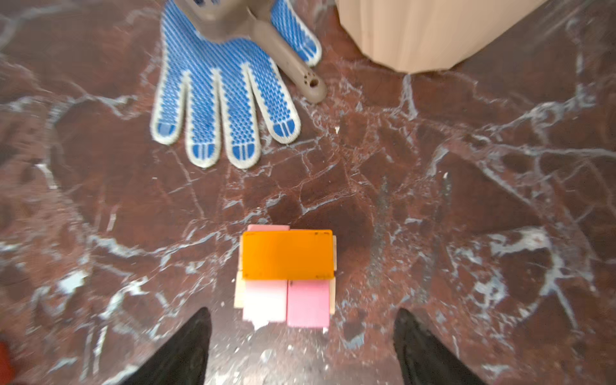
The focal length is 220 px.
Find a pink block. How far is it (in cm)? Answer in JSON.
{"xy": [309, 293], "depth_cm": 15.0}
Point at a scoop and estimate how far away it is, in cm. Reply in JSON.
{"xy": [223, 20], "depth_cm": 18.9}
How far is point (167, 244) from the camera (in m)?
0.182
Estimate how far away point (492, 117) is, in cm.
19.9
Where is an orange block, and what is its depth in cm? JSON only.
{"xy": [281, 254], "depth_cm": 14.1}
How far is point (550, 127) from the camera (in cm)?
19.8
